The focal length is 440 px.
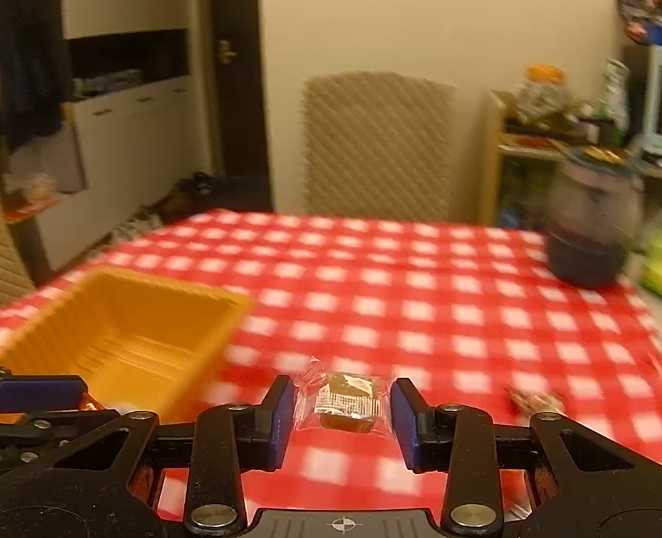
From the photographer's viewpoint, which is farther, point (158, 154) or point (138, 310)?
point (158, 154)

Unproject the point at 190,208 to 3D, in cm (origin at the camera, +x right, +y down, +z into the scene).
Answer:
(-97.2, -42.0, 292.3)

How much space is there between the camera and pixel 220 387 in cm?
38.2

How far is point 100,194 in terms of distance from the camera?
2.264m

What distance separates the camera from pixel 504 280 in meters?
0.521

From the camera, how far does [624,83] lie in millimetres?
957

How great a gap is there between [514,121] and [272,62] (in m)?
0.818

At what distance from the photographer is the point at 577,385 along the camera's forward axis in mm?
353

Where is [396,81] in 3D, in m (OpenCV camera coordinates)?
(0.176, -0.515, 1.125)

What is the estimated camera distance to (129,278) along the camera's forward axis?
0.432 meters

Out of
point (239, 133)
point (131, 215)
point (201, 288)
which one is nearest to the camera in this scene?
point (201, 288)

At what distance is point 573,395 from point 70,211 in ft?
7.854

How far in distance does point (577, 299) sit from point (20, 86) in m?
2.393

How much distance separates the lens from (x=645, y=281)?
48.7cm

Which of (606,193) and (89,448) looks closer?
(89,448)

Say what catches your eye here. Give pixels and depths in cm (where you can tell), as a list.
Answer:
- small snack [532, 398]: 33.3 cm
- basket [126, 334]: 45.0 cm
- clear-wrapped brown snack [347, 400]

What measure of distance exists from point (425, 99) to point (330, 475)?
1061mm

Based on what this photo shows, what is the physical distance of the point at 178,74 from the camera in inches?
112.95
